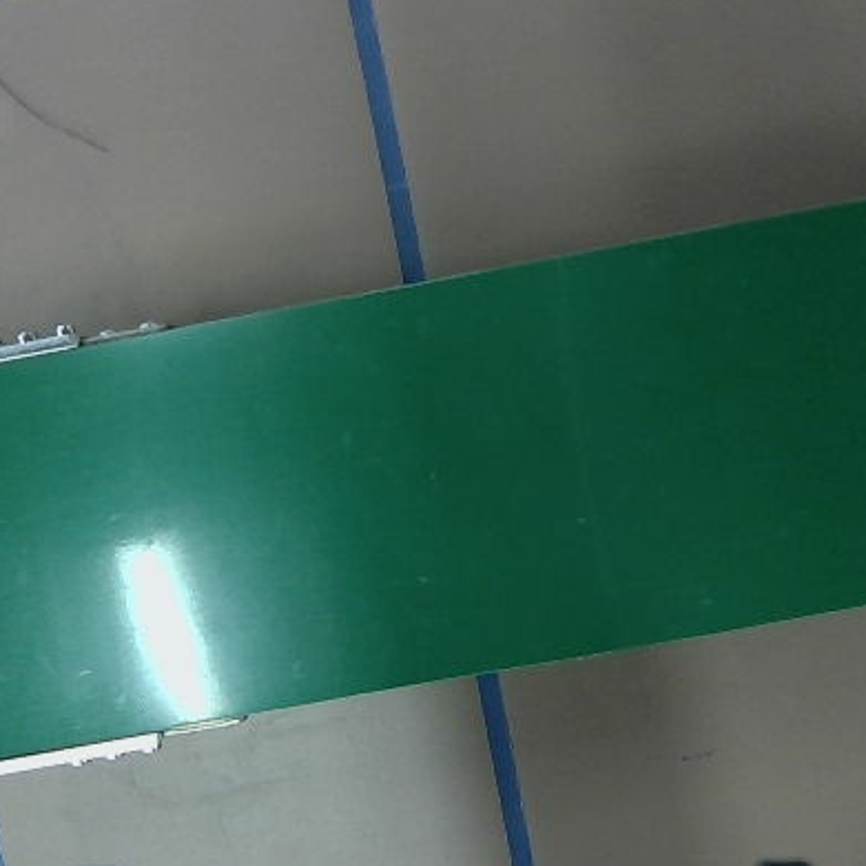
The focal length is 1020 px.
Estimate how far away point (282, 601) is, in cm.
39.3
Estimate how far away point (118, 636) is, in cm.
39.5
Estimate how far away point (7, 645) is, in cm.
39.6
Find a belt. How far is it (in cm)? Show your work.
Pixel: (523, 472)
Edges: (467, 276), (536, 662)
Apparent size = √((536 - 467)² + (662 - 276)²) = 392 px
Physical size ≈ 14.8 cm
Distance from the camera = focal length × physical size / apparent size = 1020 × 14.8 / 392 = 38.5 cm
